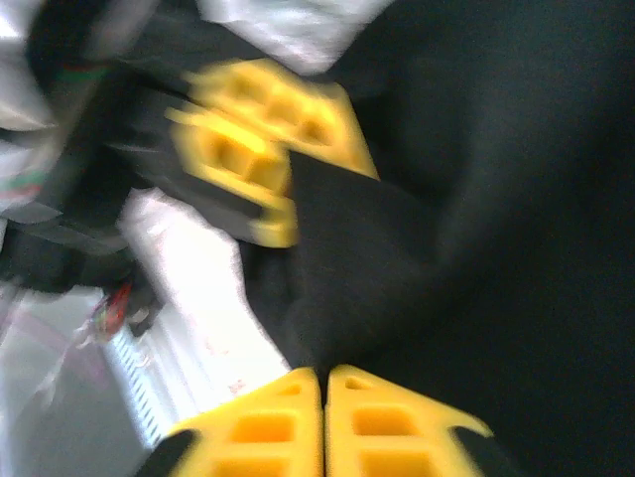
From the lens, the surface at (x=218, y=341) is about 35.7 centimeters away.
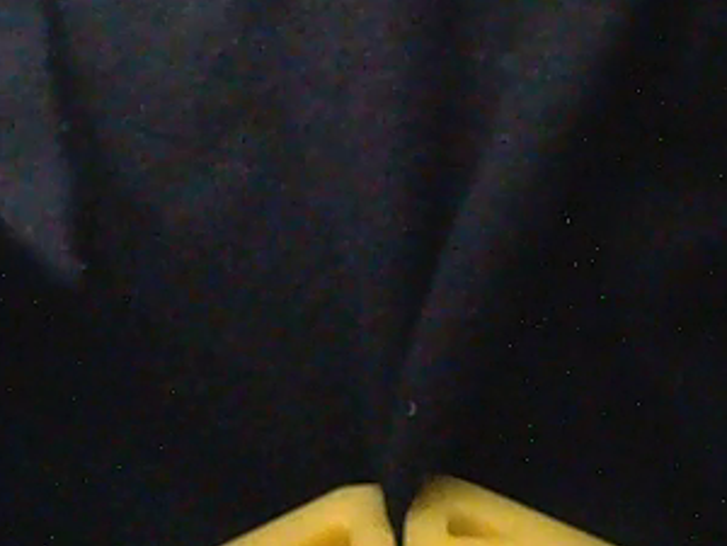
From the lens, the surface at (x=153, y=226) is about 10.4 centimeters away.
